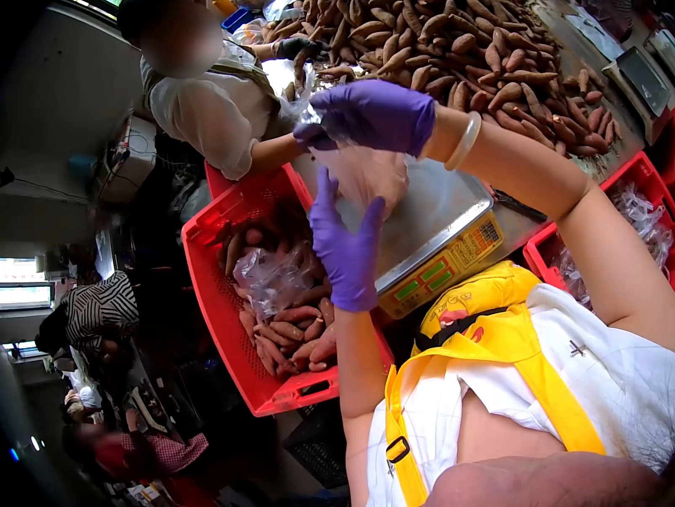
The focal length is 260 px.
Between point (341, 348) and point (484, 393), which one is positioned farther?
point (341, 348)

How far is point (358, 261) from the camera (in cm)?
29.9

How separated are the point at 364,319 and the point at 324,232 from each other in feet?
0.433

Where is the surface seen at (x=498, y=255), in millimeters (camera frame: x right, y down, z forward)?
(408, 4, 570)

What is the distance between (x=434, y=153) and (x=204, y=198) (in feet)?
6.141

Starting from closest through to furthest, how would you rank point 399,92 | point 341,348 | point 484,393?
point 484,393 < point 399,92 < point 341,348

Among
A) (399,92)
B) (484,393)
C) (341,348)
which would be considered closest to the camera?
(484,393)

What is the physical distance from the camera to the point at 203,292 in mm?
713

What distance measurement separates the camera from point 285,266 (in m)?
0.718

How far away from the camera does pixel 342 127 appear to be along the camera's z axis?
0.853ft

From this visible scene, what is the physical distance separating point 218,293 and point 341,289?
61.1 centimetres

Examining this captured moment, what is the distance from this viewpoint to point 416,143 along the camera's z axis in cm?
21.2

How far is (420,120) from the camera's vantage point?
193mm

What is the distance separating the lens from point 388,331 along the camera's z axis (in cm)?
68.9

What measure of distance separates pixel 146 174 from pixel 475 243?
73.37 inches

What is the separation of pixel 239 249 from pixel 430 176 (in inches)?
23.91

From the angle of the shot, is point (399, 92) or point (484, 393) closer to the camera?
point (484, 393)

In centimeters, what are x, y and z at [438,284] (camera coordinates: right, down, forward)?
(22.8, 7.1, 55.1)

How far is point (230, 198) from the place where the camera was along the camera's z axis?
2.430ft

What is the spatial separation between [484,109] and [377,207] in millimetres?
510

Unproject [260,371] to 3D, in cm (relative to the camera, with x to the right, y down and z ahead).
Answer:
(-25.2, 37.3, 74.4)

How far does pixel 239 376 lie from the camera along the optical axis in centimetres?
64.9
